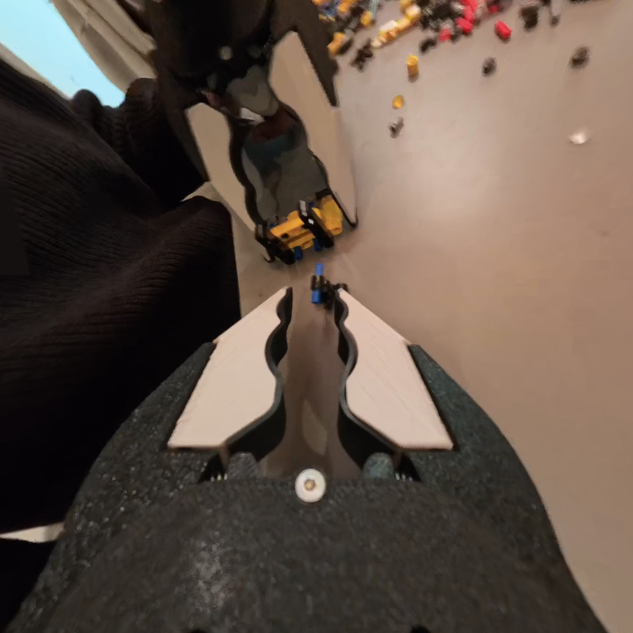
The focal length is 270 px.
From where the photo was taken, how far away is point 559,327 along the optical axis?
0.369 feet

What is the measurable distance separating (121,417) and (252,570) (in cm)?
20.1

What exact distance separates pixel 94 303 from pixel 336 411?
0.176 metres

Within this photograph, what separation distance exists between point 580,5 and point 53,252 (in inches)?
14.57

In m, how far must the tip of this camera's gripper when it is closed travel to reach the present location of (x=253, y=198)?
0.086

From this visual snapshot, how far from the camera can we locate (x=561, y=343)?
0.111 meters

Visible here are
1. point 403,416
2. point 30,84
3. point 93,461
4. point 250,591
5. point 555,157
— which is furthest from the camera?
point 30,84

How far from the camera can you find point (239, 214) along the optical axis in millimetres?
179

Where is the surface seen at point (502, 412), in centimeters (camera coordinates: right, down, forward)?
(7.9, 4.1, 11.3)

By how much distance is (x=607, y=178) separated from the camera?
4.77 inches

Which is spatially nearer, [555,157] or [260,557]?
[260,557]

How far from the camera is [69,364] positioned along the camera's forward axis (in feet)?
0.521

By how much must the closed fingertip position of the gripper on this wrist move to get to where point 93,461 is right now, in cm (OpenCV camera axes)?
(-15.1, 11.3, 2.7)

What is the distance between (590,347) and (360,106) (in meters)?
0.227

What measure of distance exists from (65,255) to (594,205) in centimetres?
32.3

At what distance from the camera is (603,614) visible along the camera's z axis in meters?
0.085

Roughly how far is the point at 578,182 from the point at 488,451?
14.3 cm

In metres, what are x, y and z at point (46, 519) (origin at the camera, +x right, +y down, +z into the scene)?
(-0.172, 0.129, 0.169)

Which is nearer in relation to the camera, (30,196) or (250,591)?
(250,591)

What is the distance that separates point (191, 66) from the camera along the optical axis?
15.0 cm

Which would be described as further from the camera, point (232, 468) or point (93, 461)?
point (93, 461)

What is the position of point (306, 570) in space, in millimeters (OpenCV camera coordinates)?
(-2, 40, 42)

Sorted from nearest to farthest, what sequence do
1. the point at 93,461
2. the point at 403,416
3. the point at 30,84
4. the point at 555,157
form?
the point at 403,416, the point at 555,157, the point at 93,461, the point at 30,84

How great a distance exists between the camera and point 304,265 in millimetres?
192

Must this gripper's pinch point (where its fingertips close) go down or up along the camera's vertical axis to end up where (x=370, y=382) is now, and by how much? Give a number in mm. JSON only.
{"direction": "down", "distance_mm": 34}

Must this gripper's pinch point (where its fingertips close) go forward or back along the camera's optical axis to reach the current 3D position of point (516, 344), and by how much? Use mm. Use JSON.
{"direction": "back", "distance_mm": 35}

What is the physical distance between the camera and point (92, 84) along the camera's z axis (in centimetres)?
290.8
